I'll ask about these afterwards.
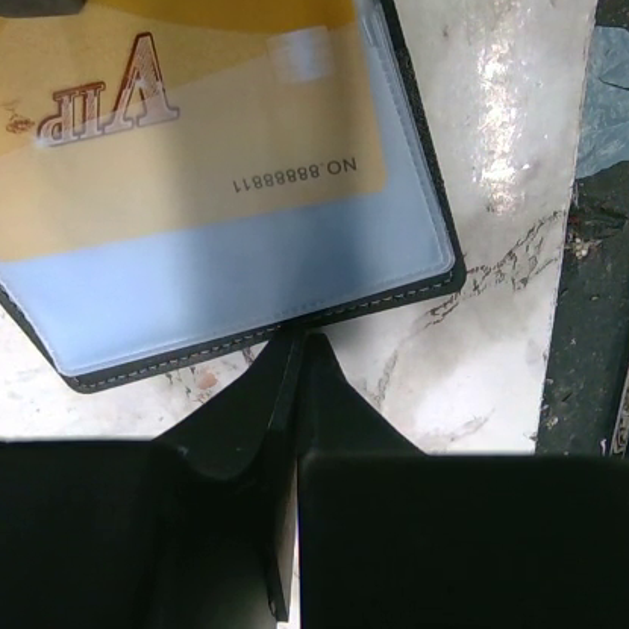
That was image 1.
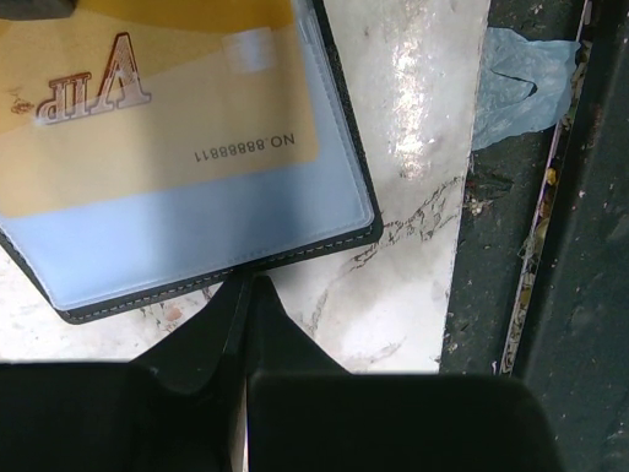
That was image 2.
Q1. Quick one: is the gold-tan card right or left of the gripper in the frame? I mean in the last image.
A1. left

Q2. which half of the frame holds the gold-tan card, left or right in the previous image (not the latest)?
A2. left

